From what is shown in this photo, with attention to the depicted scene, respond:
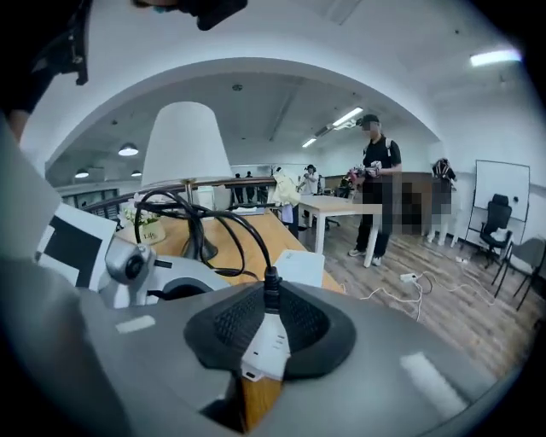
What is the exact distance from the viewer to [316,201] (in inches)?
55.51

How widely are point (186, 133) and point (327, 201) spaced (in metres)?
1.37

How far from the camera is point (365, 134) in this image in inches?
40.34

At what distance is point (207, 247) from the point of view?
0.31 m

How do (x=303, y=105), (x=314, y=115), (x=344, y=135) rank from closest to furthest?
(x=303, y=105)
(x=314, y=115)
(x=344, y=135)

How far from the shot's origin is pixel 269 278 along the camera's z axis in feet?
0.33

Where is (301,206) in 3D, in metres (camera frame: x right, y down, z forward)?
(0.278, -0.121, 1.264)

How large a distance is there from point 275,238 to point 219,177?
0.25 metres

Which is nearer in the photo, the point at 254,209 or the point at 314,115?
the point at 254,209

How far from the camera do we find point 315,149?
17.128 feet

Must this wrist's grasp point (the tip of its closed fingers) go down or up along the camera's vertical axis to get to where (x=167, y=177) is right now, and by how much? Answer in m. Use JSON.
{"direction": "up", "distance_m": 0.120}

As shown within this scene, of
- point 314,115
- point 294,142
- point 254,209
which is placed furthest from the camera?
point 294,142

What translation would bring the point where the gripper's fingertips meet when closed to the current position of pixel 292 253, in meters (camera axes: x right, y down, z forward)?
(0.046, 0.023, 0.161)

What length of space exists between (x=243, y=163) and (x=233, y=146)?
0.86 metres

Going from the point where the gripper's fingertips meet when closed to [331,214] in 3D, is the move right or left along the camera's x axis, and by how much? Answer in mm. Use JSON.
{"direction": "right", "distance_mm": 477}

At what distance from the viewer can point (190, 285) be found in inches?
3.83

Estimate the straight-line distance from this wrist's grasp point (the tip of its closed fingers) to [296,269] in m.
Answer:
0.13

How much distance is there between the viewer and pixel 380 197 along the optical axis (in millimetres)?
1119

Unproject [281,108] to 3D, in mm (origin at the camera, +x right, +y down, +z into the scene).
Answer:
(205, -3019, 2928)

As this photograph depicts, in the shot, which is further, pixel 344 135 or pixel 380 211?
pixel 344 135

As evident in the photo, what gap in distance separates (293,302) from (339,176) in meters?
5.48

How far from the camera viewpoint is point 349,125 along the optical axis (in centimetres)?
280.0

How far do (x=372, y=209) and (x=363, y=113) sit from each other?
3.31 meters

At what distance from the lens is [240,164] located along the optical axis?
5039 millimetres

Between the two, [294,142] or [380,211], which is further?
[294,142]

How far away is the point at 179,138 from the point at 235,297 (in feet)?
0.87

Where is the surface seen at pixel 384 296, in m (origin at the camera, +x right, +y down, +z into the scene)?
(0.980, 0.694, 0.826)
